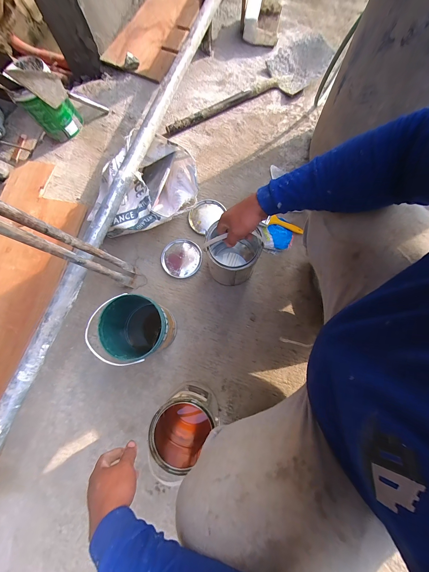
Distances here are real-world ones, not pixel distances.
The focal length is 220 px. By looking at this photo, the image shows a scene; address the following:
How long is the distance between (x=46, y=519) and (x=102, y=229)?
0.890 meters

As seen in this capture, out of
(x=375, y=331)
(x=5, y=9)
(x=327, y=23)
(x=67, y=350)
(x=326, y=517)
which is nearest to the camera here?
(x=375, y=331)

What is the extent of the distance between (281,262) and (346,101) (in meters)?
0.479

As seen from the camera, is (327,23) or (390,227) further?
(327,23)

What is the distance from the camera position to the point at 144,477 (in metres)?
0.678

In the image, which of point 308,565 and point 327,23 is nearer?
point 308,565

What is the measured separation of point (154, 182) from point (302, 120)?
2.288 ft

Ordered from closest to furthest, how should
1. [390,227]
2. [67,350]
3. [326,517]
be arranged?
1. [326,517]
2. [390,227]
3. [67,350]

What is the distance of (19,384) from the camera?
0.547m

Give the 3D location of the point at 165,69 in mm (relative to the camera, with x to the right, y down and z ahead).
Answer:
(-216, -944, 975)

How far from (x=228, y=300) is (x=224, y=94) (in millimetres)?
896

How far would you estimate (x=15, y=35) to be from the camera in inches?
51.13

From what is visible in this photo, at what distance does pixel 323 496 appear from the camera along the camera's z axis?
29.4cm

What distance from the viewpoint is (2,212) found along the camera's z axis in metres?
0.340

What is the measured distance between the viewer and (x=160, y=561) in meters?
0.252

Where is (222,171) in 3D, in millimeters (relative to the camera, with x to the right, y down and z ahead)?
(33, -466, 904)

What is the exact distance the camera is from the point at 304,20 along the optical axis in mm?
954

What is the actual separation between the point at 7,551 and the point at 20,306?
2.385 ft

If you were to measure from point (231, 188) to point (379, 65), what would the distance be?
506mm

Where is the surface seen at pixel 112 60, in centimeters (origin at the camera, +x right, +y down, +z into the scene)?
(-43.2, -95.7, 94.5)

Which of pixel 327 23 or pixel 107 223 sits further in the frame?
pixel 327 23

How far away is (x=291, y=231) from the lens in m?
0.822

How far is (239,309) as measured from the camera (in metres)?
0.780
